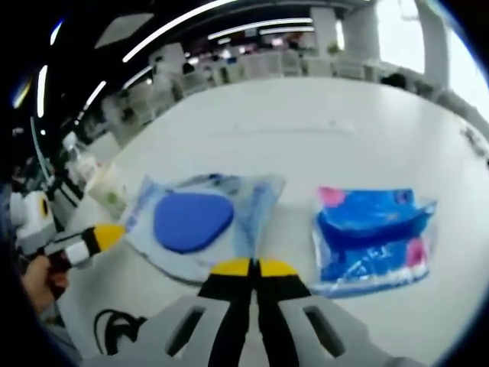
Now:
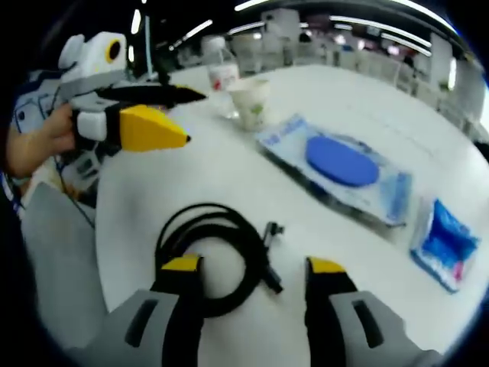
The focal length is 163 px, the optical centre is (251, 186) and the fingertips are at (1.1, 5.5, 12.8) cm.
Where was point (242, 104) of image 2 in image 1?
[99, 198]
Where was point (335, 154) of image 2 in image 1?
[180, 212]
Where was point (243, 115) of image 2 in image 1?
[107, 207]
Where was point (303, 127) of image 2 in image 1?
[154, 191]
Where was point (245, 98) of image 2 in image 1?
[97, 193]
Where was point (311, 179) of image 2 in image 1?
[155, 262]
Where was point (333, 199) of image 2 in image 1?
[180, 279]
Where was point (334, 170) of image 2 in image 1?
[177, 238]
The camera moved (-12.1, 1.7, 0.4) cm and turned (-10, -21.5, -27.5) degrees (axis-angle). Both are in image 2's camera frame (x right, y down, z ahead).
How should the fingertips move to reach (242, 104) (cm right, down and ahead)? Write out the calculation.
In image 1: (99, 198)
Lens distortion: too large to triangulate
Estimated depth ≈ 22.7 cm
Right of the camera ≈ -1.4 cm
Down from the camera ≈ -12.7 cm
From the fingertips = (right, down, depth) − fingertips = (-1.4, -12.7, 22.7) − (1.1, 5.5, 12.8) = (-2.5, -18.2, 9.9) cm
Is that point where the fingertips would close? no
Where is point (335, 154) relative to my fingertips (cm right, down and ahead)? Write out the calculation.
In image 1: (180, 212)
Lens distortion: too large to triangulate
Estimated depth ≈ 18.6 cm
Right of the camera ≈ 10.7 cm
Down from the camera ≈ -4.2 cm
From the fingertips = (right, down, depth) − fingertips = (10.7, -4.2, 18.6) − (1.1, 5.5, 12.8) = (9.6, -9.7, 5.8) cm
Is that point where the fingertips would close? no
